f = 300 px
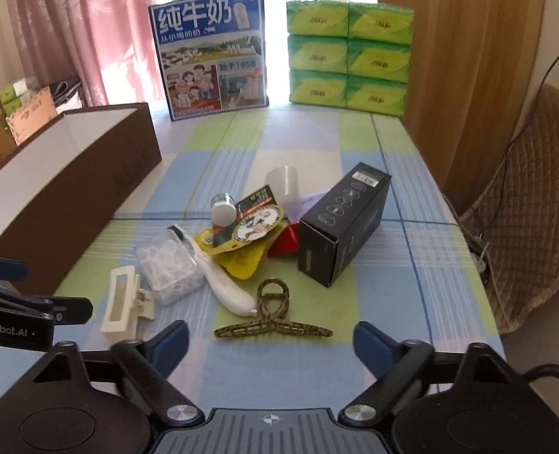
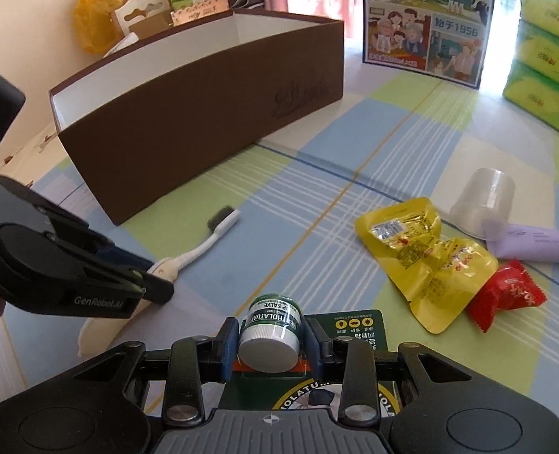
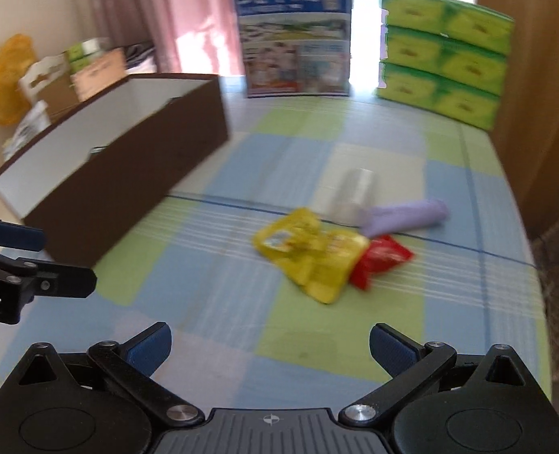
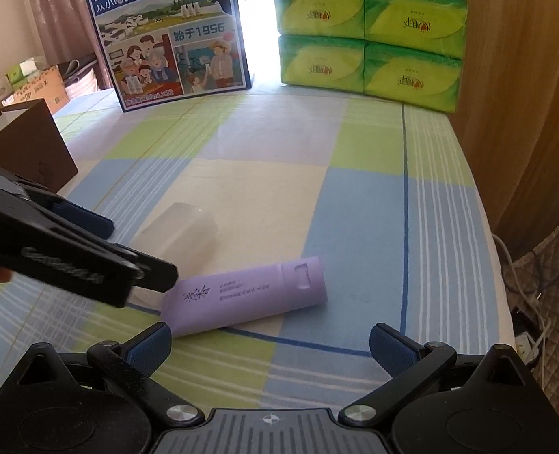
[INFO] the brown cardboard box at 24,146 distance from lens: 26 centimetres
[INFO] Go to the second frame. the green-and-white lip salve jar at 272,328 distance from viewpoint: 11 centimetres
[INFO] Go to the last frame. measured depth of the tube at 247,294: 18 centimetres
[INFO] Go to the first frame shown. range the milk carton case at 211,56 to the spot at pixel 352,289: 51 centimetres
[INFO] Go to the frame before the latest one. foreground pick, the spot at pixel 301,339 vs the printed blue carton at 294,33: The spot at pixel 301,339
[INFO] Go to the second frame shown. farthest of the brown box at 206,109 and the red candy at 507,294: The brown box
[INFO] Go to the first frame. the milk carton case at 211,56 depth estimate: 53 centimetres
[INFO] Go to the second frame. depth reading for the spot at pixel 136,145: 24 centimetres
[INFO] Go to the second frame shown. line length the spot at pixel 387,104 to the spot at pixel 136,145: 33 centimetres
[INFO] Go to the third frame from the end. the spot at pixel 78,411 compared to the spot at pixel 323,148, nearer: The spot at pixel 78,411
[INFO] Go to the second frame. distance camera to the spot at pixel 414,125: 35 centimetres
